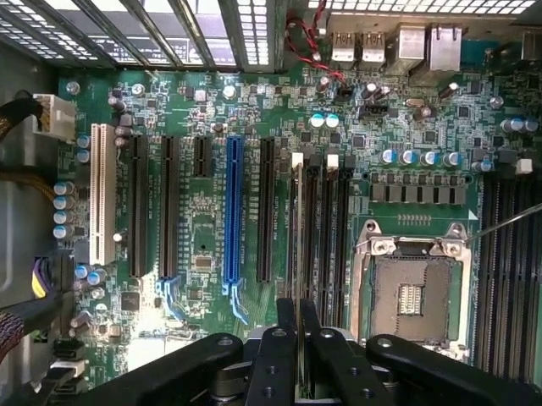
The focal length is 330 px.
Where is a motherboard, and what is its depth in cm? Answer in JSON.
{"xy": [229, 194], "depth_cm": 20.7}
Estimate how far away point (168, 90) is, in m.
0.212
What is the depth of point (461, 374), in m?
0.083
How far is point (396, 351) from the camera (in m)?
0.096
